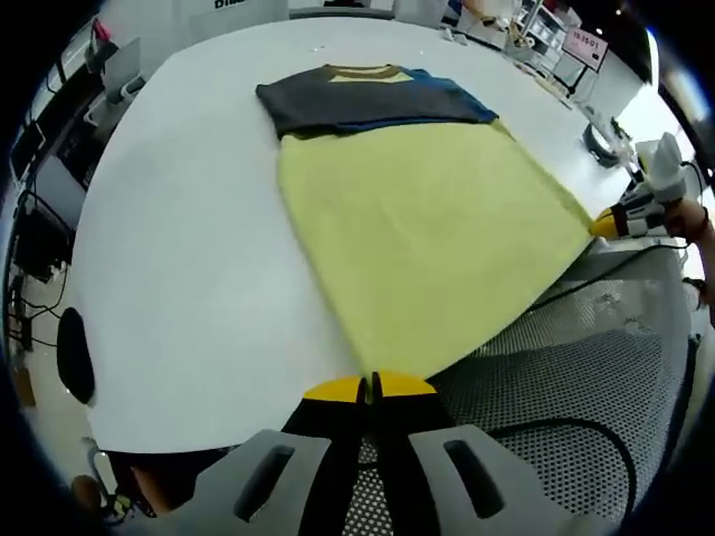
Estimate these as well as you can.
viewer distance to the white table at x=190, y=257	15.5 cm
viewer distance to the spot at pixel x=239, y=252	16.2 cm
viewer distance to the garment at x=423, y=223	17.5 cm
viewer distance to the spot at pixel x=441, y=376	13.6 cm
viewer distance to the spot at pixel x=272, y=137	21.0 cm
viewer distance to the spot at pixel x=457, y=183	20.4 cm
